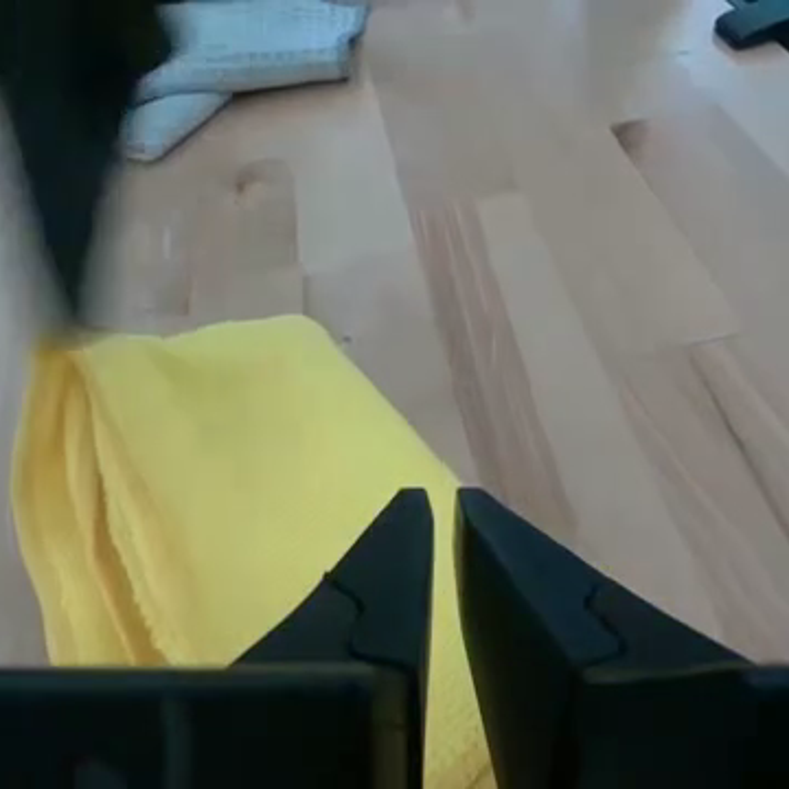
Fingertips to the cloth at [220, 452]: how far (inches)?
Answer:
My estimate: 4.2 in.
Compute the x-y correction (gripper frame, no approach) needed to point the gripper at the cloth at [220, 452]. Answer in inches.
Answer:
Move 2.2 in to the left and 1.1 in down.
